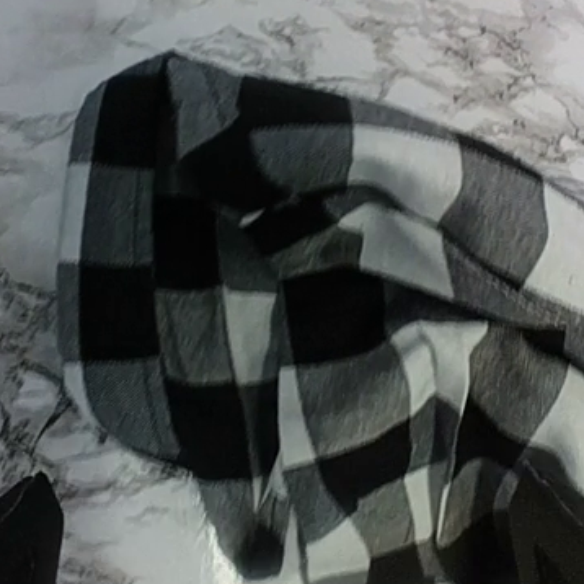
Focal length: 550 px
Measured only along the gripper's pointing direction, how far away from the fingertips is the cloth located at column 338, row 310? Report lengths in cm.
11.9 cm.
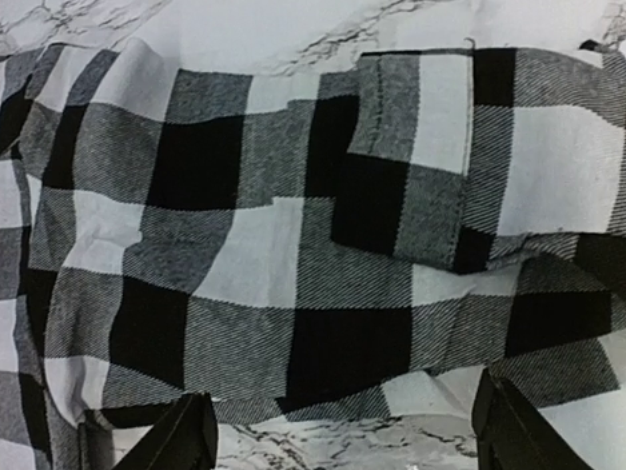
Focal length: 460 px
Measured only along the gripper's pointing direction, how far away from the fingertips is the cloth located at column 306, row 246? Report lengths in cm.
7.2 cm.
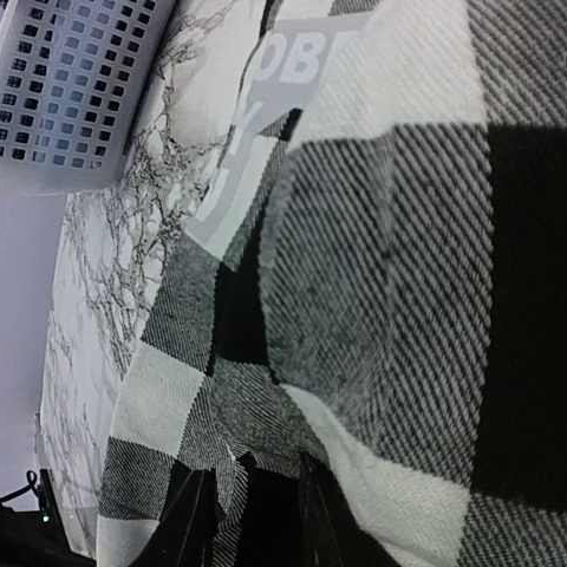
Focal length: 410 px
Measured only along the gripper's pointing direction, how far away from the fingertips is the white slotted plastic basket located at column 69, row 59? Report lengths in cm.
17.9 cm.
